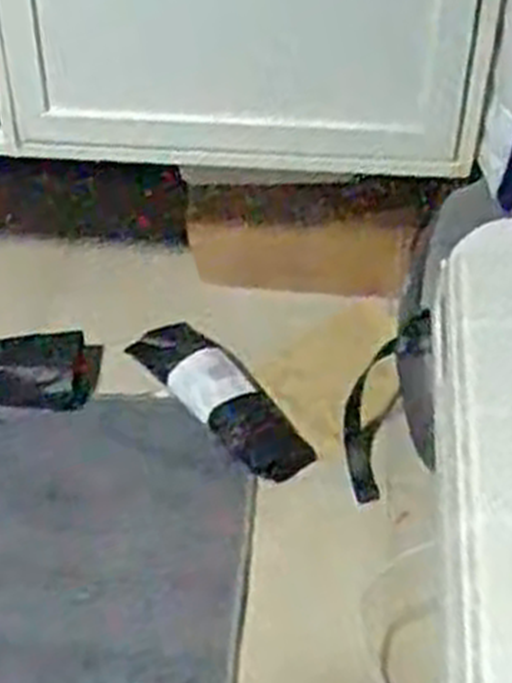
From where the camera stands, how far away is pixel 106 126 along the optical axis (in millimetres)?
1312

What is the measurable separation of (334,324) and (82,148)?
43.0 cm

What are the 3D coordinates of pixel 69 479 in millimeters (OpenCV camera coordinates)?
(-232, 172, 1326)

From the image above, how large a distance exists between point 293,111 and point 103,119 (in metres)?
0.236

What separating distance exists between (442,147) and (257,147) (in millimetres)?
228

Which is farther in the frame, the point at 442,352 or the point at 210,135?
the point at 210,135

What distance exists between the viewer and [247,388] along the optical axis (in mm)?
1420

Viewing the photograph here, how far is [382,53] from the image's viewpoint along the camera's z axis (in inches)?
48.40

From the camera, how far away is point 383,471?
133.5 cm

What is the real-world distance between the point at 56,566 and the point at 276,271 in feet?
1.862

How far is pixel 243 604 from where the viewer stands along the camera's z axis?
47.39 inches

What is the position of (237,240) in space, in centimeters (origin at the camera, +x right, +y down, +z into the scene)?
(-2.8, -15.4, 160.3)

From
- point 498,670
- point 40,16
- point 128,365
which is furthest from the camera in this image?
point 128,365

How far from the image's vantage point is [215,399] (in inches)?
55.35

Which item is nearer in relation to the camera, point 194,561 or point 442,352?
point 442,352

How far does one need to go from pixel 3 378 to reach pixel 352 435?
472 millimetres

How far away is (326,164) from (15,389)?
510mm

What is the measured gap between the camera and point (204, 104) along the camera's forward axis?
4.202ft

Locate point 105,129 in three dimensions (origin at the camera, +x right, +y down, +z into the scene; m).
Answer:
(-0.189, -0.265, 1.314)

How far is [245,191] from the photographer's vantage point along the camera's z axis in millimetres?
1569

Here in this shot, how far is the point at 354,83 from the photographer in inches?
49.57

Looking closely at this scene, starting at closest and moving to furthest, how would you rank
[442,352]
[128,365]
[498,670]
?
[498,670], [442,352], [128,365]
